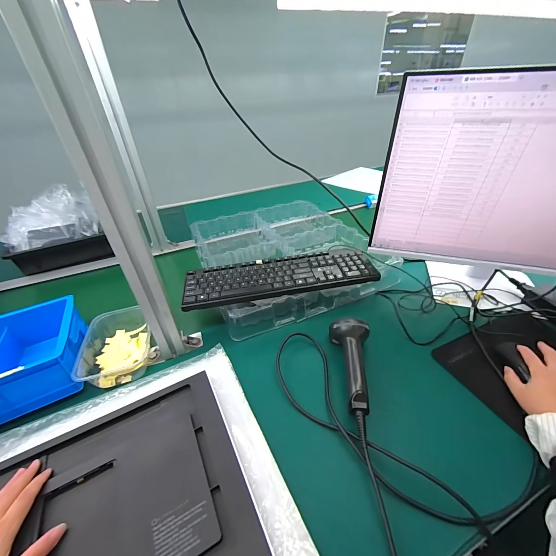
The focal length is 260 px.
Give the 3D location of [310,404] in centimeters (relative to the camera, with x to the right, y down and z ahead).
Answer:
(5.1, 19.9, 41.2)

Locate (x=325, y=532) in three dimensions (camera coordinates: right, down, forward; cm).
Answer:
(5.4, 28.6, 29.5)

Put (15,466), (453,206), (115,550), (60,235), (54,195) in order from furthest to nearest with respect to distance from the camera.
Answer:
(54,195) → (60,235) → (453,206) → (15,466) → (115,550)

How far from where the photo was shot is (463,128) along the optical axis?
1.314 ft

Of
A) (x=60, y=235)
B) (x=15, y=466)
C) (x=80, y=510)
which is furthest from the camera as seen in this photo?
(x=60, y=235)

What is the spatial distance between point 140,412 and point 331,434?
0.284 m

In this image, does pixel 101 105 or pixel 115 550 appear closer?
pixel 115 550

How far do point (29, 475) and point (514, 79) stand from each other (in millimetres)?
801

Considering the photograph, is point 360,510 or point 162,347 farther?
point 162,347

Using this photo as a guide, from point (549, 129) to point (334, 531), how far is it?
0.596 m

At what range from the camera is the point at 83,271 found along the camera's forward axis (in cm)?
80.7

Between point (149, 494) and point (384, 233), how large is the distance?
559mm

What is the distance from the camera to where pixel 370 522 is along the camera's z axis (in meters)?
0.303

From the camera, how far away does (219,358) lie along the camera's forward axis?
46.6 cm

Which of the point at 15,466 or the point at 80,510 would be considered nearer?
the point at 80,510

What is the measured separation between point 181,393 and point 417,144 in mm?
551

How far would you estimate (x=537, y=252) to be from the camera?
491mm

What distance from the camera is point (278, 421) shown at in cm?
38.7

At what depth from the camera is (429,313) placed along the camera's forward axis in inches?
21.68

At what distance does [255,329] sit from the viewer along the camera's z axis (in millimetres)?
545

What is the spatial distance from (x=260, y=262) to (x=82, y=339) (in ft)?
1.199

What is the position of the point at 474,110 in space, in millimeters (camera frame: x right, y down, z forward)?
(286, -244, 384)

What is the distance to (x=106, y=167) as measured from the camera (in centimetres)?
30.7
